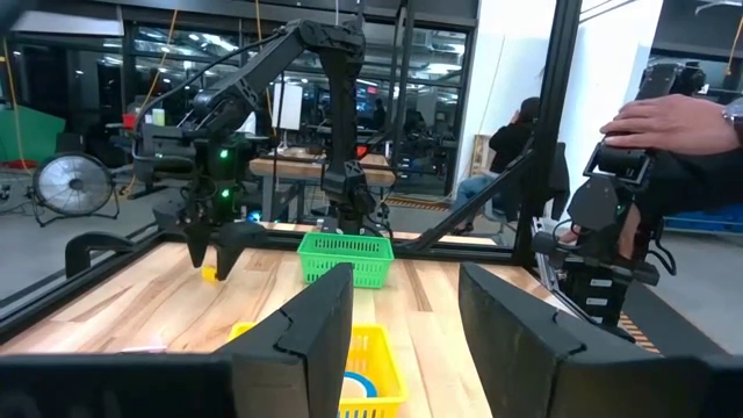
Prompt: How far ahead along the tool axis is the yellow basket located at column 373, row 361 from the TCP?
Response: 21.4 cm more.

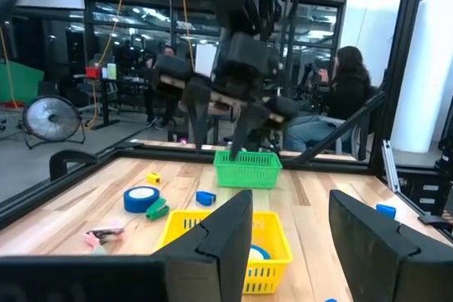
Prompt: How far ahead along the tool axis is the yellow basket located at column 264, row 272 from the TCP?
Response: 14.5 cm more.

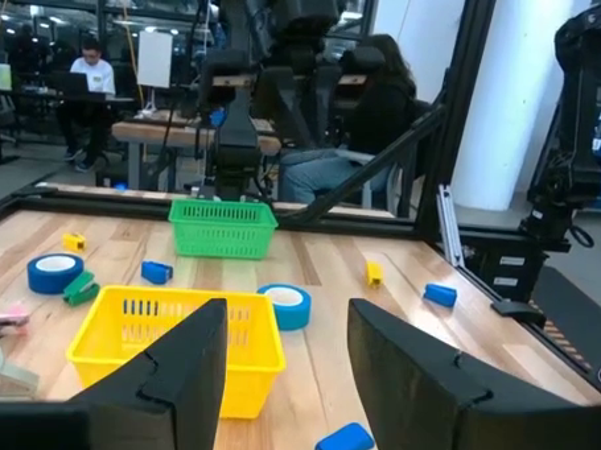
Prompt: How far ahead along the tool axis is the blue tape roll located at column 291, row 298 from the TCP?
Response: 32.5 cm more.

